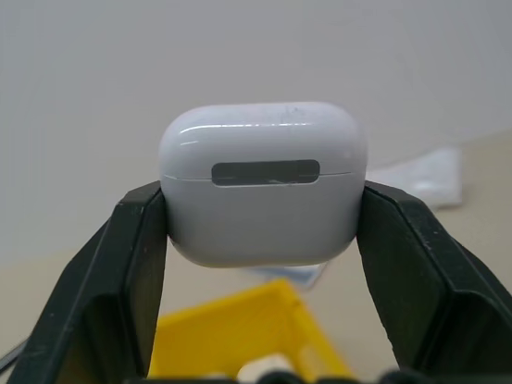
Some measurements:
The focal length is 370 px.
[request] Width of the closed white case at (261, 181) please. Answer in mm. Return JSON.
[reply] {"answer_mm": 47}
